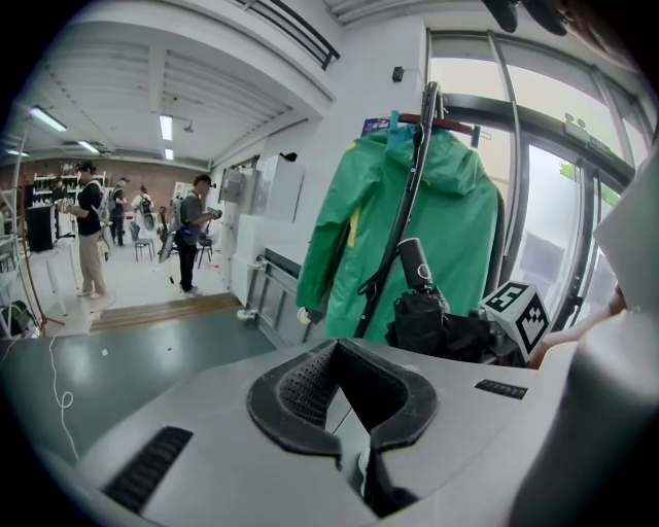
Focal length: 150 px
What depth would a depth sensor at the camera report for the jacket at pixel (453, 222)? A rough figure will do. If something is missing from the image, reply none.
~32 cm
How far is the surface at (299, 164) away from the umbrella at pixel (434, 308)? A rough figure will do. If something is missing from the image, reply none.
~196 cm
